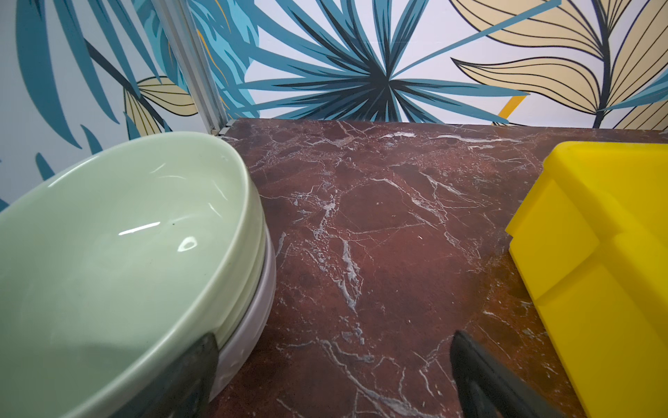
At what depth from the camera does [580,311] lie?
140 mm

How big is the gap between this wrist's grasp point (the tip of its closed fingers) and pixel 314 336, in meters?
0.096

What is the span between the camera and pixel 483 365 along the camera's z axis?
0.243 feet

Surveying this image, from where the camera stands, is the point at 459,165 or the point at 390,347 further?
the point at 459,165

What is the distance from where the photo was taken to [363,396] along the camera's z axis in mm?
155

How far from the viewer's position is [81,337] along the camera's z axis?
5.34 inches

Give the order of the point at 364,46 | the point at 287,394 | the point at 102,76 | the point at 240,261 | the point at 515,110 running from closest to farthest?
1. the point at 240,261
2. the point at 287,394
3. the point at 102,76
4. the point at 364,46
5. the point at 515,110

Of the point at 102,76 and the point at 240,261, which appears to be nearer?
the point at 240,261

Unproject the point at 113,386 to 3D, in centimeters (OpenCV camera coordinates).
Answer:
(-7.0, 5.3, 7.4)

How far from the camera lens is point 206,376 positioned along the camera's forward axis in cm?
8.6

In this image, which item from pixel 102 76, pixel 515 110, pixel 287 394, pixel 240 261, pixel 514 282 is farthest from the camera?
pixel 515 110

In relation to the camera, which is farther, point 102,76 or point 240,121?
point 240,121

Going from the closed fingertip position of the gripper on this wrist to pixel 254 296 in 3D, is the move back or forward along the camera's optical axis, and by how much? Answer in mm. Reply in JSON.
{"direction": "forward", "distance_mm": 36}

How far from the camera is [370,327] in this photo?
18.3 centimetres

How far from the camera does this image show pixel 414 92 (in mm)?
389

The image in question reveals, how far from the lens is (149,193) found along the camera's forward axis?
171 millimetres

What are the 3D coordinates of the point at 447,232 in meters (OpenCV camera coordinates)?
(0.117, 0.023, 0.241)

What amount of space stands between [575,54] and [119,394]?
55.3 centimetres

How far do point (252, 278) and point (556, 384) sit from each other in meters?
0.206

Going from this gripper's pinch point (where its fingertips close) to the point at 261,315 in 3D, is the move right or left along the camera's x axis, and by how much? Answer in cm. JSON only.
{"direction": "left", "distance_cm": 4.2}

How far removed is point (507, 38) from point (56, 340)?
1.749 ft

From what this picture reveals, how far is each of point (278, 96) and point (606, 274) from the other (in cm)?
44.3

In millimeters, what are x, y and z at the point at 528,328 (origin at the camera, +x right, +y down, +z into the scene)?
(148, 85, 178)

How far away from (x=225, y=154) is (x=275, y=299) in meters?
0.119

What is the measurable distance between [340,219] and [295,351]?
0.411ft

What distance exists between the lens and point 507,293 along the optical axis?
0.643 feet

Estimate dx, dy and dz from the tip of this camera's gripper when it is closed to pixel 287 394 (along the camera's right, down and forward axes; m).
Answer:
(-0.030, 0.066, 0.062)
